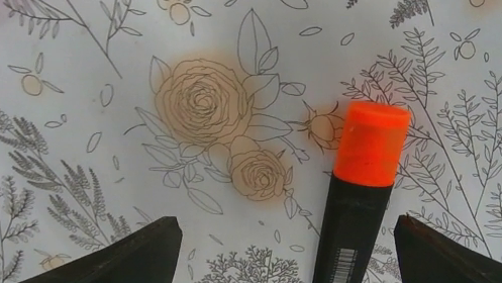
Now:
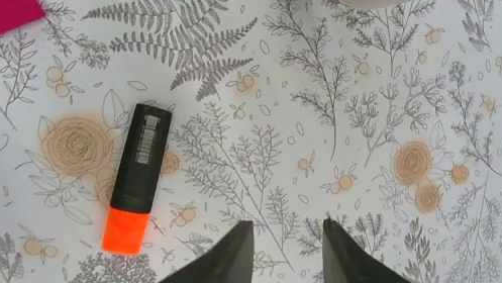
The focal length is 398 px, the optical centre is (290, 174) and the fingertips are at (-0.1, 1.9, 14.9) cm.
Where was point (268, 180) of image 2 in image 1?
[498, 167]
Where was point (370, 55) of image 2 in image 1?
out of view
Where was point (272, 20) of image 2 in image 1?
out of view
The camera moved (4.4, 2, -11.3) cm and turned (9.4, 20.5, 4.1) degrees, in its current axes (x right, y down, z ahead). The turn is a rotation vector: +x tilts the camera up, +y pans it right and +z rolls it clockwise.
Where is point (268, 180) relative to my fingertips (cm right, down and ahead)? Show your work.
Match in image 1: (498, 167)
Lens distortion: small
Corrected for the turn = (498, 167) rotated by (-9.4, -20.5, -4.1) degrees = (342, 222)
Parallax in x = 342 - 268 = 74 px
Pixels from centre = 342 - 290 = 52 px
Depth = (focal length · move right - pixels from centre · move ahead) / parallax = (398 · 4.4 - 52 · (-11.3)) / 74 = (1751.2 - (-587.6)) / 74 = 2338.8 / 74 = 31.6 cm
Right of the camera = (x - centre x) · depth / focal length = (268 - 290) · 31.6 / 398 = -1.7 cm
Down from the camera = (y - centre y) · depth / focal length = (180 - 174) · 31.6 / 398 = 0.5 cm
Offset = (right, down, depth) - fingertips = (-1.7, 0.5, 31.6) - (-0.1, 1.9, 14.9) = (-1.6, -1.4, 16.7) cm
Is that point where the fingertips would close? no
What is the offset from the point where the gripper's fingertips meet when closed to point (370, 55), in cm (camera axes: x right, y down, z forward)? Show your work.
Match in image 1: out of view, so can't triangulate
Depth by eye ≈ 31.3 cm
Right of the camera = (x - centre x) · depth / focal length = (370 - 290) · 31.3 / 398 = 6.3 cm
Down from the camera = (y - centre y) · depth / focal length = (55 - 174) · 31.3 / 398 = -9.4 cm
Offset = (right, down, depth) - fingertips = (6.3, -9.4, 31.3) - (-0.1, 1.9, 14.9) = (6.4, -11.3, 16.4) cm
Is that point where the fingertips would close? no
